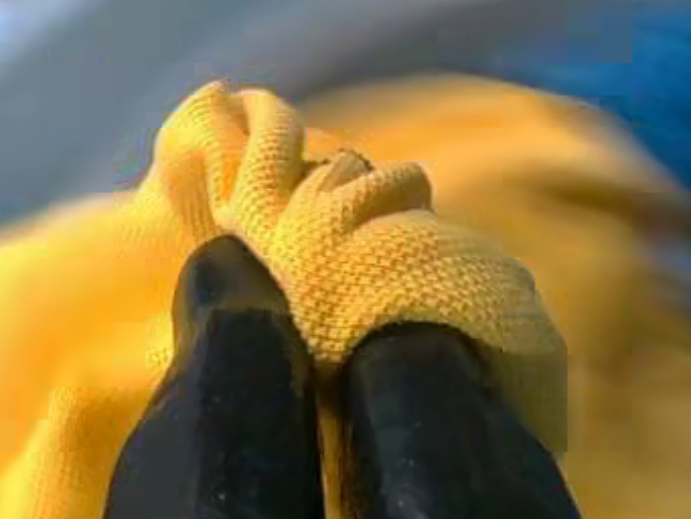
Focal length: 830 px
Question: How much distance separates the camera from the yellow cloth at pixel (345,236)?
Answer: Around 3.1 inches

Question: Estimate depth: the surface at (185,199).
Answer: Around 4.3 inches

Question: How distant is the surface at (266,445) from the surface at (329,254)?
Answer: Around 0.8 inches

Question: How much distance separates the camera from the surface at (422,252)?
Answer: Around 3.0 inches

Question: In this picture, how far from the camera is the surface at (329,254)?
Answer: Around 3.0 inches

